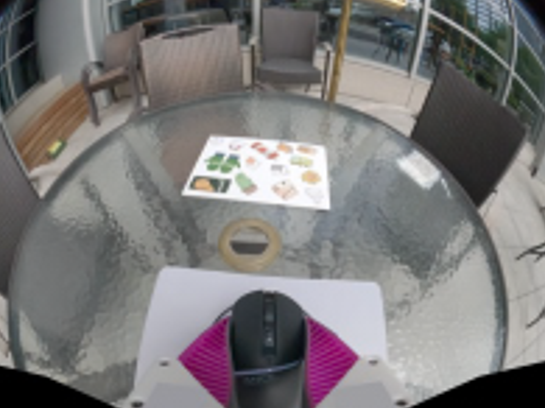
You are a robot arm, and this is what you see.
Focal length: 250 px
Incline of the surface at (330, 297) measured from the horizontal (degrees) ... 1°
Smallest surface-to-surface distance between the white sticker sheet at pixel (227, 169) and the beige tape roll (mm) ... 37 mm
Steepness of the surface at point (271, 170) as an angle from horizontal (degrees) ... 1°
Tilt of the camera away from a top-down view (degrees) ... 41°
